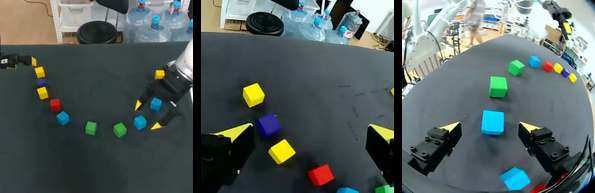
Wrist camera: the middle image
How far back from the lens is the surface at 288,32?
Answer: 133.2 centimeters
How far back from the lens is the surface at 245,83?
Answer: 32.1 centimeters
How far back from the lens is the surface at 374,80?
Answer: 49.1 centimeters
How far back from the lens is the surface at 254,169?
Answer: 23.7 centimeters
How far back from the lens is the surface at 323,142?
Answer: 30.8 centimeters
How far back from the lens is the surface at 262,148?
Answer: 26.3 centimeters
